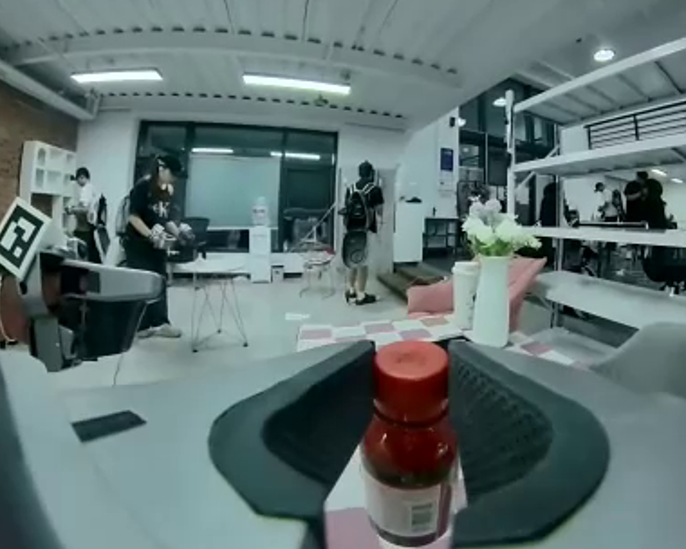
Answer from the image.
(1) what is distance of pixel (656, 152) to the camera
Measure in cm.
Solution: 65 cm
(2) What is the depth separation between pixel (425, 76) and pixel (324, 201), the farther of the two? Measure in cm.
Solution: 234 cm
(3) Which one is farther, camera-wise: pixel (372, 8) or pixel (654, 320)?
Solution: Pixel (372, 8)
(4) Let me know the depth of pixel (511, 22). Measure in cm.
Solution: 144 cm
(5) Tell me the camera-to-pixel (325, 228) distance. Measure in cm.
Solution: 492 cm
